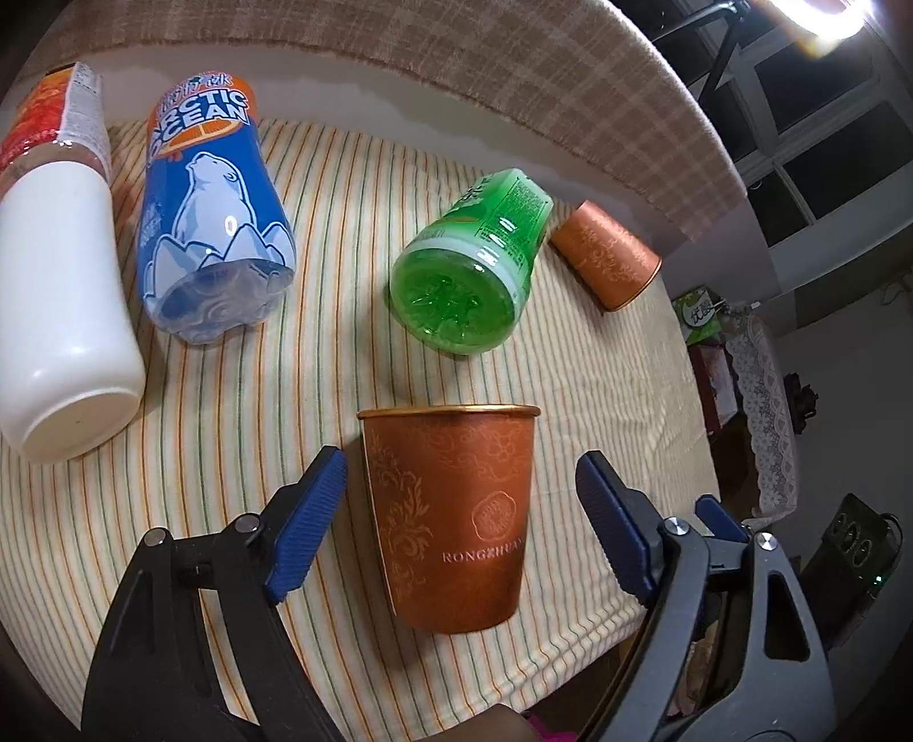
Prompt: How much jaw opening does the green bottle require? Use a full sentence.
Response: The physical width of the green bottle comes out to 57 millimeters.

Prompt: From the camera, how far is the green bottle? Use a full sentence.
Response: Along the camera's viewing axis, the green bottle is 150 millimeters out.

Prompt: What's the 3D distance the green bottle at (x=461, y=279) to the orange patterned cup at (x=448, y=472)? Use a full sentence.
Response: Between the green bottle at (x=461, y=279) and the orange patterned cup at (x=448, y=472), the distance is 84 millimeters.

